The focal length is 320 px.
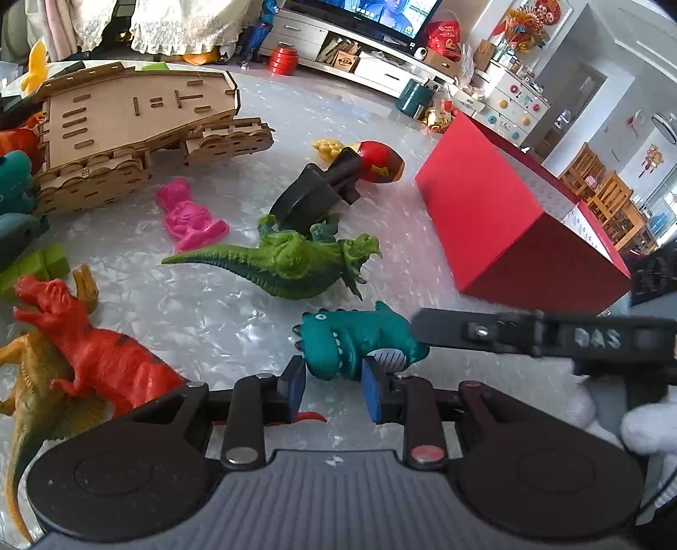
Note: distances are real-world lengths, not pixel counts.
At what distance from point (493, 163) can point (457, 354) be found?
0.168 meters

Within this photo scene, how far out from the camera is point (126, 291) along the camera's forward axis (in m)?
0.154

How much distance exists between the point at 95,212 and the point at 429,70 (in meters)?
2.409

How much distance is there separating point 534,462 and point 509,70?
8.995 ft

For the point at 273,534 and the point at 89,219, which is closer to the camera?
the point at 273,534

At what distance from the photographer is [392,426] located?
0.172 metres

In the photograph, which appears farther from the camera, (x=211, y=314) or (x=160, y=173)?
(x=160, y=173)

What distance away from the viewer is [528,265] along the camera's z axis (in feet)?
0.780

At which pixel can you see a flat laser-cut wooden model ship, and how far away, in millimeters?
(136,127), 167 millimeters

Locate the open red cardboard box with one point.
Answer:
[508,220]

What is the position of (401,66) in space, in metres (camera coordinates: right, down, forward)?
(0.489, -1.592, 1.817)

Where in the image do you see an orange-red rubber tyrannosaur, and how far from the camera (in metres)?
(89,347), 0.100 metres

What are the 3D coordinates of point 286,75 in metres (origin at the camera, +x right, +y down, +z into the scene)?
(-0.288, -1.302, 1.595)

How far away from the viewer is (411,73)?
6.064 feet

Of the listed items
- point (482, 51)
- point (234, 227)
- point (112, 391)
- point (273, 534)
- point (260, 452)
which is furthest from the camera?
point (482, 51)

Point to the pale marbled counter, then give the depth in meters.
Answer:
(203, 313), 0.168 meters

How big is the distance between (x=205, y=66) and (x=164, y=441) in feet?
6.267

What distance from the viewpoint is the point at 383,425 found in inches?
6.70

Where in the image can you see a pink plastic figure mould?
(191, 216)

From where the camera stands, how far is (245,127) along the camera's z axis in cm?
20.8

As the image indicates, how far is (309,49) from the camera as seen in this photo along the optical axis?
1636 millimetres

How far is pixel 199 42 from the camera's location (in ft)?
3.937
